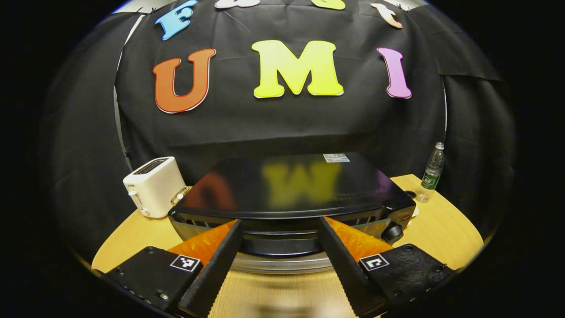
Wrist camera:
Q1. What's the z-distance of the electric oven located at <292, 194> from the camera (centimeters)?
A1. 19.5 cm.

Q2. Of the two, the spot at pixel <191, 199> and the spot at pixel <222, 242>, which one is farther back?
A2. The spot at pixel <191, 199>.

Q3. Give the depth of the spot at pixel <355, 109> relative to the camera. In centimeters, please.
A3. 54.0 cm.

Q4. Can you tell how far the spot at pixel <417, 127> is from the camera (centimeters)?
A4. 56.1 cm.

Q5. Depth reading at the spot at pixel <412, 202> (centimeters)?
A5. 14.9 cm.

